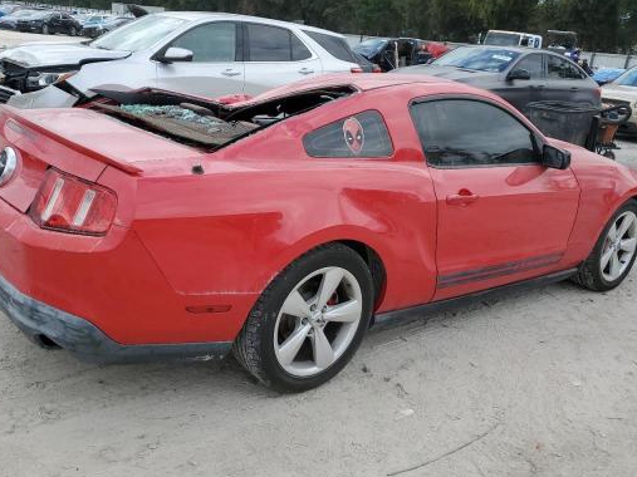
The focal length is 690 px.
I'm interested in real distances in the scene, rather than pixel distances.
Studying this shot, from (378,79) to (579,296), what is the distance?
234cm

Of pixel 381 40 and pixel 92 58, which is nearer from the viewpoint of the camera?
pixel 92 58

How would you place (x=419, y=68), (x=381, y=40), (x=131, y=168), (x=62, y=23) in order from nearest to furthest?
1. (x=131, y=168)
2. (x=419, y=68)
3. (x=381, y=40)
4. (x=62, y=23)

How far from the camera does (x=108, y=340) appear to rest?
2729 mm

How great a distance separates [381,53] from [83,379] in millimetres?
19492

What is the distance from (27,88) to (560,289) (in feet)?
19.2

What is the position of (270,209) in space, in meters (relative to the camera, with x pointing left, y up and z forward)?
(0.20, 0.13, 2.96)

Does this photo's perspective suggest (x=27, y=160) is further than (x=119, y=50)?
No

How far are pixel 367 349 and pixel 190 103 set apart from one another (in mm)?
1946

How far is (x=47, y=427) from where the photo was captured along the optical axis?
2.88 m

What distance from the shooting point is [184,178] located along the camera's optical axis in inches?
110

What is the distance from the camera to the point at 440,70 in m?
10.5

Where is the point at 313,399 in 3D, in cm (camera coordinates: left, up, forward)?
(2, -77, 332)

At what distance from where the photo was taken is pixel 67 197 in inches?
109

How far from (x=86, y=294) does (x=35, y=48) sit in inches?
250

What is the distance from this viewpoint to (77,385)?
3.21m

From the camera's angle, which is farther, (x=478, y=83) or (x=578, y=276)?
(x=478, y=83)

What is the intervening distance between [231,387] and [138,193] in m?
1.17

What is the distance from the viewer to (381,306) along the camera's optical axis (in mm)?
3602

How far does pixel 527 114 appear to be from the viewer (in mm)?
10191

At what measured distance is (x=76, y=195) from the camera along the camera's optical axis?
2.76 metres

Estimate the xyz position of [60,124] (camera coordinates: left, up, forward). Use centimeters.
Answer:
(122, 54, 322)

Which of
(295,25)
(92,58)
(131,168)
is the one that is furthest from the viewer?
(295,25)
